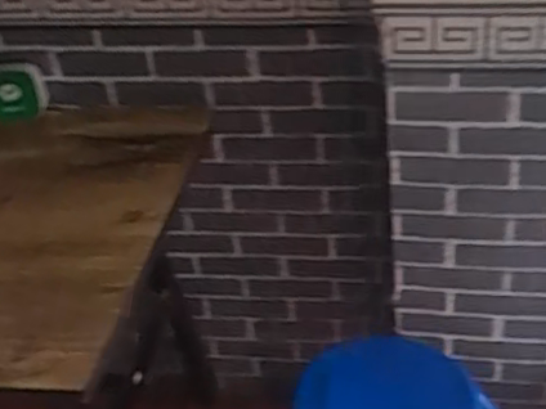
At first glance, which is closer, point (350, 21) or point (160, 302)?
point (350, 21)

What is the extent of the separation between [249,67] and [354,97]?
192 mm

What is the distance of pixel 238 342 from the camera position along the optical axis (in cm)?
168.8

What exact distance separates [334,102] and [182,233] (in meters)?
0.44

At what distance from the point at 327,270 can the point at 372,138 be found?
1.165 ft

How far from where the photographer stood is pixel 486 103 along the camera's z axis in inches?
43.03

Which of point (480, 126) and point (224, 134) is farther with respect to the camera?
point (224, 134)

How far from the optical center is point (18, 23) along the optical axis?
1215 mm

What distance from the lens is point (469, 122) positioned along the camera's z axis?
1128mm

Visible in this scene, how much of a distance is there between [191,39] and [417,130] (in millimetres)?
375

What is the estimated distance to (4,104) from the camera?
1.29 metres

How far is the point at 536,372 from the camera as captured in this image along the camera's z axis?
1.45 meters

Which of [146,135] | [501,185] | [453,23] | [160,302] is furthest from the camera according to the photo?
[160,302]

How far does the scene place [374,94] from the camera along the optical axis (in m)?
1.14

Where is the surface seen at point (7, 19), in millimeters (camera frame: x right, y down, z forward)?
(-400, -280, 1230)

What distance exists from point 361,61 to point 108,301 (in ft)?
1.57

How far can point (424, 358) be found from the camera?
1.27 metres

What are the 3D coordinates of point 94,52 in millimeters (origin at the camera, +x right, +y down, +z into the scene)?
(-273, -236, 1243)

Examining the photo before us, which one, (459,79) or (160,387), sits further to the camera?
(160,387)

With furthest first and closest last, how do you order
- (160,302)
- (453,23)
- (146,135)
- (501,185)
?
1. (160,302)
2. (146,135)
3. (501,185)
4. (453,23)

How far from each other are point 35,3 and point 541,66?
2.427 ft

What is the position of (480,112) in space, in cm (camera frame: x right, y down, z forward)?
(29.7, -13.1, 110.7)

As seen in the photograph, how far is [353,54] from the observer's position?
1.15 m
